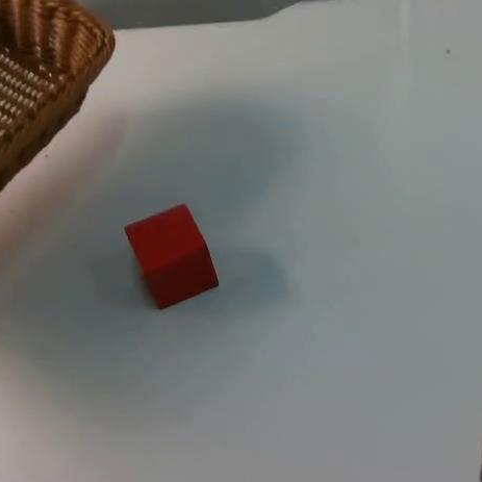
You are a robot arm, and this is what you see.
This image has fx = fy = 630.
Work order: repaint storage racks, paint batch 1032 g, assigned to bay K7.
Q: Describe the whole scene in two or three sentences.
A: A solid red cube rests on a smooth, pale surface, with soft shadows falling around it. Part of a brown woven basket enters at the upper left corner, and a grey area lies beyond the edge of the surface at the top. The rest of the surface is mostly empty.
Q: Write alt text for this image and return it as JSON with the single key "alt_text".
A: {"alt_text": "A red cube on a pale tabletop, with part of a brown woven basket at the upper left."}
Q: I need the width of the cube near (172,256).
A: Maybe 48 mm.
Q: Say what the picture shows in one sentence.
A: A plain red cube sits on a light-coloured surface near a brown woven basket that is only partly in view.
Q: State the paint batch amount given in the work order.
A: 1032 g
